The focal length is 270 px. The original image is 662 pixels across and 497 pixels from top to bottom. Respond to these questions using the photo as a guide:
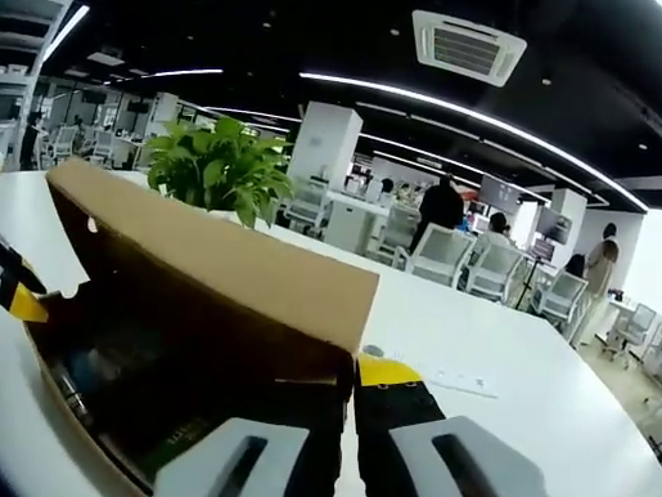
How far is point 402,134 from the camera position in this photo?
4903 millimetres

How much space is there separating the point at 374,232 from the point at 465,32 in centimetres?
260.8

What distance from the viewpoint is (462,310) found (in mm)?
737

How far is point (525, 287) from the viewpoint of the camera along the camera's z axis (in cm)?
279.6

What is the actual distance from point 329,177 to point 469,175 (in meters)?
2.798

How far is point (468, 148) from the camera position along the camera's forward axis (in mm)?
4621

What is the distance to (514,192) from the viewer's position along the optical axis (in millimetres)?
2655

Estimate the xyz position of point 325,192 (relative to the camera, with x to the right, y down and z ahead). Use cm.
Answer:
(-6.6, -68.0, 325.2)

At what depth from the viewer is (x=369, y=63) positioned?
114.69 inches

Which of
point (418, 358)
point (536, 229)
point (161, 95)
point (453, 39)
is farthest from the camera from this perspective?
point (161, 95)

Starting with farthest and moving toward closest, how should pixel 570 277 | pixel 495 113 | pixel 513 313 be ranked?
1. pixel 495 113
2. pixel 570 277
3. pixel 513 313

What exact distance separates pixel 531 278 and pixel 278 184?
3592 millimetres

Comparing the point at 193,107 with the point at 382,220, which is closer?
the point at 382,220

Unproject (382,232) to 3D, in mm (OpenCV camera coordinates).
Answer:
(588, -183, 3065)

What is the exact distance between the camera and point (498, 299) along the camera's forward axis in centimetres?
219.9

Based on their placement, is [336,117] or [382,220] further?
[336,117]

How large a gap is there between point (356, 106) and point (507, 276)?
4.416 m

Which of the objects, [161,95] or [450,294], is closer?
[450,294]

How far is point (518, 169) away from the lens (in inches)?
176.53

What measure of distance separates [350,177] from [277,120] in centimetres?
204.1

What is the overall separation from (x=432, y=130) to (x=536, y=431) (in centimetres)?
545.2

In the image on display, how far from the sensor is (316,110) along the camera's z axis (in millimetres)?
5061

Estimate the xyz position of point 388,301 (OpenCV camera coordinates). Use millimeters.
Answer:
(149, 139, 683)
